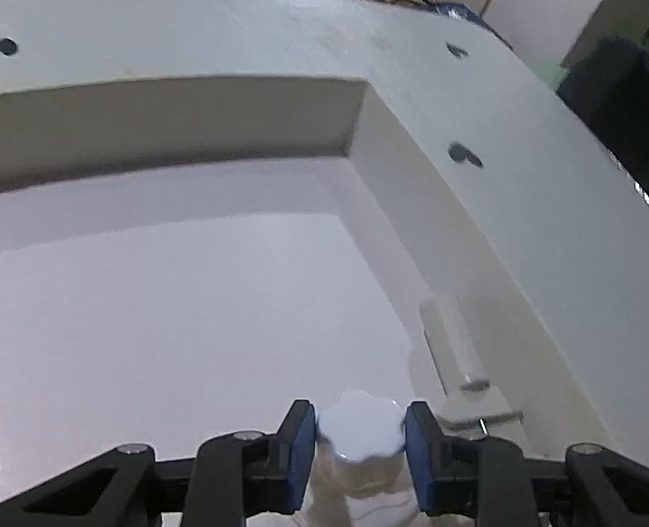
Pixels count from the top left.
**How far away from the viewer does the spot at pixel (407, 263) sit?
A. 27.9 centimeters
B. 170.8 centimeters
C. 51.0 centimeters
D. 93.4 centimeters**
A. 27.9 centimeters

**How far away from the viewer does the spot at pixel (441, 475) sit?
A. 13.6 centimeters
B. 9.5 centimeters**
B. 9.5 centimeters

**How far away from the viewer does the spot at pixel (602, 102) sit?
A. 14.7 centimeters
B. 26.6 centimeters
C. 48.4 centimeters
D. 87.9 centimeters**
C. 48.4 centimeters

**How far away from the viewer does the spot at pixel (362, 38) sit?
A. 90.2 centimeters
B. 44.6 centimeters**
B. 44.6 centimeters

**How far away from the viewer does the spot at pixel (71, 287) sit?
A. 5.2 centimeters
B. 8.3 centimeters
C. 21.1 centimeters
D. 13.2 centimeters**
C. 21.1 centimeters

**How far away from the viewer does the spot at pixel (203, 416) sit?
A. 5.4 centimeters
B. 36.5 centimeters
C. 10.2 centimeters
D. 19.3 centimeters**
D. 19.3 centimeters

